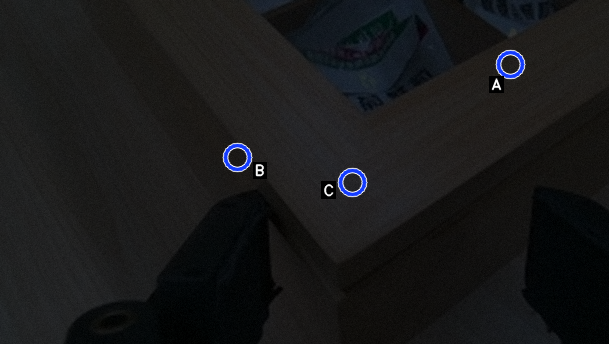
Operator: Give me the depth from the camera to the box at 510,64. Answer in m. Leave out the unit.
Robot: 0.103
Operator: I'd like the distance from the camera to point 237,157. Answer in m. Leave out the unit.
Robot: 0.089
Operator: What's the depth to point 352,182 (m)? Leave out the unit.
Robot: 0.088
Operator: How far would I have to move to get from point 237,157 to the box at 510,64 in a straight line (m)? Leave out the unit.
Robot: 0.063
